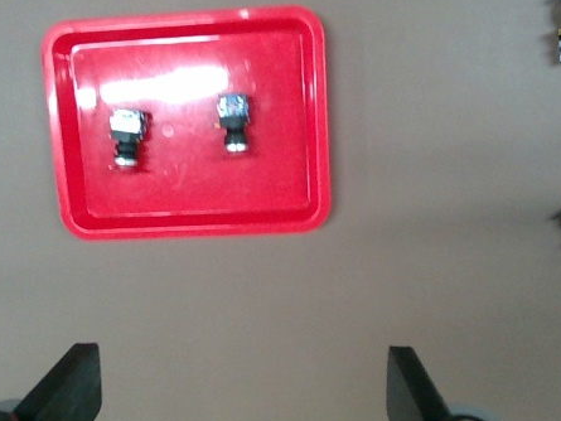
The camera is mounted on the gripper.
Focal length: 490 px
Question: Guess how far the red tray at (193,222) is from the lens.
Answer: 0.607m

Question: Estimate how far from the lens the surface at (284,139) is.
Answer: 0.600m

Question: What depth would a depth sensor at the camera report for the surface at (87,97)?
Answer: 0.596m

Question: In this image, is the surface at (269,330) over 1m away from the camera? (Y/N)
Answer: N

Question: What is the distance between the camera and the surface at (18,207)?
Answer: 0.627m

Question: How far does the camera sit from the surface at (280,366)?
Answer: 0.661m

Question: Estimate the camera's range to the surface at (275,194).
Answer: 0.614m

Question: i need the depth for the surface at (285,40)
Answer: 0.576m

